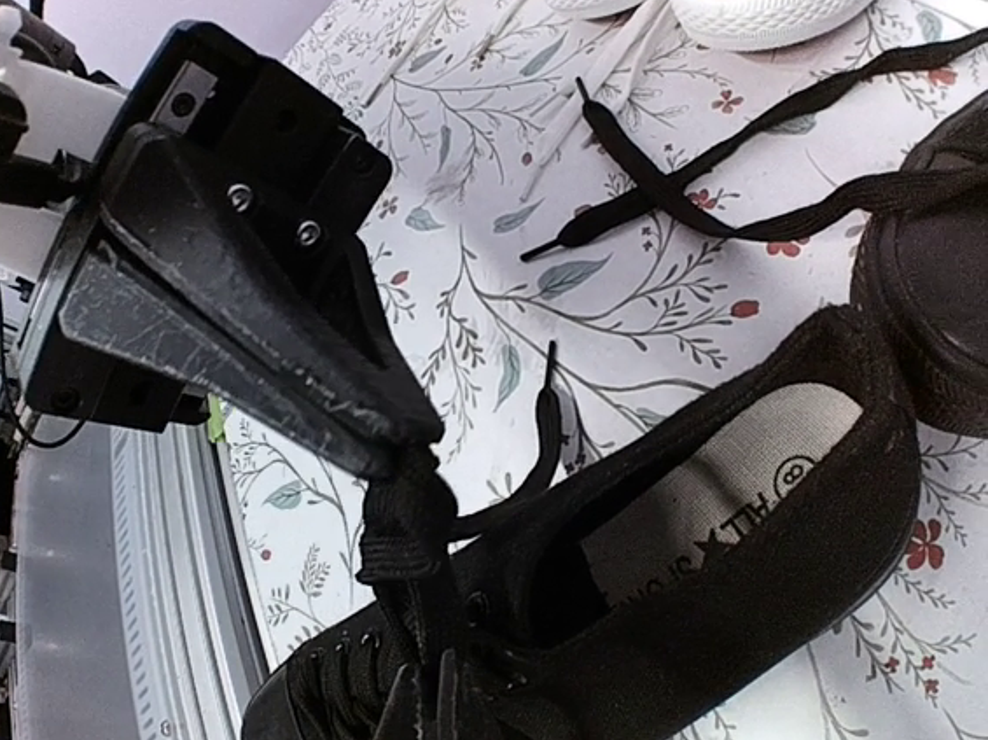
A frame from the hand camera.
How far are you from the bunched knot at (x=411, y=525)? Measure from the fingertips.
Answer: About 3 centimetres from the bunched knot at (x=411, y=525).
